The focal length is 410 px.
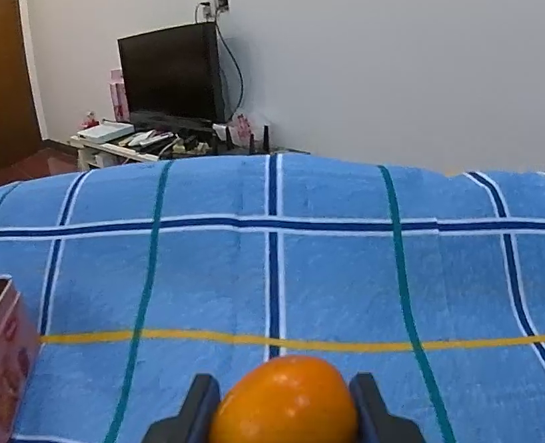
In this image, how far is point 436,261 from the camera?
239 millimetres

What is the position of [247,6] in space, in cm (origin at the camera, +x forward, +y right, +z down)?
(150.9, -10.5, -88.9)

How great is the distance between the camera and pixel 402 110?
1.248 m

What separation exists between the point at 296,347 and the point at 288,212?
0.295ft

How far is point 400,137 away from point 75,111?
9.168 feet

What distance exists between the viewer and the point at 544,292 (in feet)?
0.727

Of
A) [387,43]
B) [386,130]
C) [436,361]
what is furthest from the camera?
[386,130]

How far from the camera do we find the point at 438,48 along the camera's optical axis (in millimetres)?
1082

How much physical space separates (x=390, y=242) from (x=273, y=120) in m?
1.464

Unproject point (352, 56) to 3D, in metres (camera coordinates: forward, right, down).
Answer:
(1.297, 0.263, -0.568)

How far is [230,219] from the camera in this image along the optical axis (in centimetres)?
26.3

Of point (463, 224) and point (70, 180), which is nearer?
point (463, 224)

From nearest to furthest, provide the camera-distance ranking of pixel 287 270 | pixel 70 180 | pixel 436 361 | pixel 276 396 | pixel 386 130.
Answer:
pixel 276 396 < pixel 436 361 < pixel 287 270 < pixel 70 180 < pixel 386 130

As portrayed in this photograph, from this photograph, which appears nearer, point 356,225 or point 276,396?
point 276,396

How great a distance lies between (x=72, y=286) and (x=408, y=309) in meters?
0.216

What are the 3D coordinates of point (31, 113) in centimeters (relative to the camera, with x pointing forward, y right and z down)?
(368.0, -251.8, -122.6)

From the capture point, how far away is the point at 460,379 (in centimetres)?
18.2

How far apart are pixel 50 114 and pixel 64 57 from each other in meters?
0.864

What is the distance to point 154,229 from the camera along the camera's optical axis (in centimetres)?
26.6

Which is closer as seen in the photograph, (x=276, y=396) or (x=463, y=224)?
(x=276, y=396)

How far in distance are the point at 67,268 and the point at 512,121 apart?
45.76 inches

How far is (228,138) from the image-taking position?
1.554 metres

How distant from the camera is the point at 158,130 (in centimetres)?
195.2
